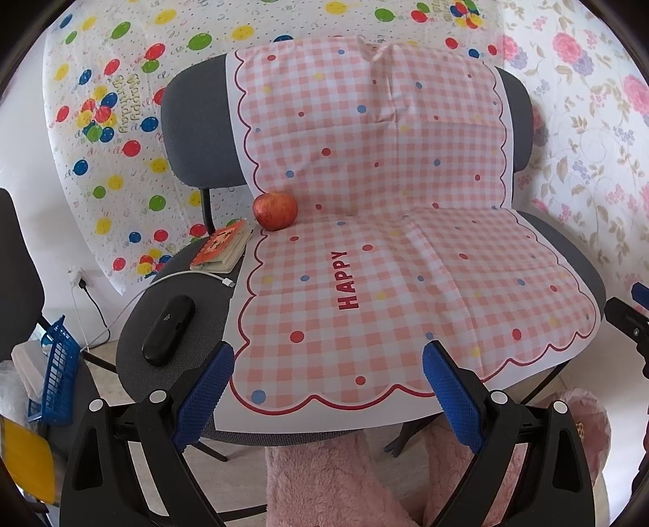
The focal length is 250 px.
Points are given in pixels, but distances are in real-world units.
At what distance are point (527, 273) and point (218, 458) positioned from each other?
3.147ft

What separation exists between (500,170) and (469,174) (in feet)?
0.296

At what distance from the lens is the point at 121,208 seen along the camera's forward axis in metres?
0.484

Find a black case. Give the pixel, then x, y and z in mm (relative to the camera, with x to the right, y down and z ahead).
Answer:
[168, 329], at (-185, 63, 246)

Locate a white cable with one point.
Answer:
(228,282)

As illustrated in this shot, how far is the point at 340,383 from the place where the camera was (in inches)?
8.58

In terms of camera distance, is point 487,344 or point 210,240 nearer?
point 487,344

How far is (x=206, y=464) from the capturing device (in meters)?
0.600

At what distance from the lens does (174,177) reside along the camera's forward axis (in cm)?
49.4

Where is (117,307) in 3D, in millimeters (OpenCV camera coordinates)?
(-744, 113, 650)

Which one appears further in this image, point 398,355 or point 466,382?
point 398,355

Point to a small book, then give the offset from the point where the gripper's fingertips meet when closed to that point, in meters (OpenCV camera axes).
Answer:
(222,246), offset (-0.162, -0.080, 0.232)

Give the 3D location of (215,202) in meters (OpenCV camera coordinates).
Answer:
(-0.285, -0.188, 0.577)

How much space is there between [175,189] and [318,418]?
59.5 cm

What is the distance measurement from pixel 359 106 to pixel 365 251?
0.806 ft

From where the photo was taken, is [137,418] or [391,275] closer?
[137,418]

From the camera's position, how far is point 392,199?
474mm

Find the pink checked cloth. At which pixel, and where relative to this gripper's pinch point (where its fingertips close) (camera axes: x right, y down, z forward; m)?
(385, 243), offset (0.088, -0.083, 0.231)

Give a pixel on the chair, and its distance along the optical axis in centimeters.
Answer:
(195, 122), 34.4 centimeters

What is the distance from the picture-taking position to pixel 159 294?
31.6cm

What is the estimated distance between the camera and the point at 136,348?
0.813 ft

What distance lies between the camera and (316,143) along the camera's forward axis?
0.383 m

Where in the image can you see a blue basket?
[59,365]
